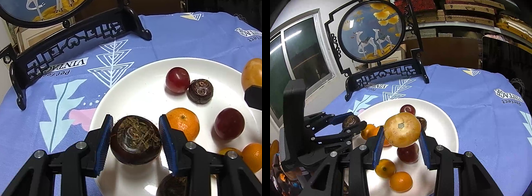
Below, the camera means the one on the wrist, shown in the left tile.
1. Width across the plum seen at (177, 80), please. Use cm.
I'd say 3.7 cm.
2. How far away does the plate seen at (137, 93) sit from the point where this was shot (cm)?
22.0 cm, roughly.
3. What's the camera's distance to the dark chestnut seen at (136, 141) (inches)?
Looks like 3.7 in.
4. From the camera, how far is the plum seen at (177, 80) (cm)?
Looks like 19.6 cm.
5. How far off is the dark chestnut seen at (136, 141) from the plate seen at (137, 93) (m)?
They're about 0.128 m apart.
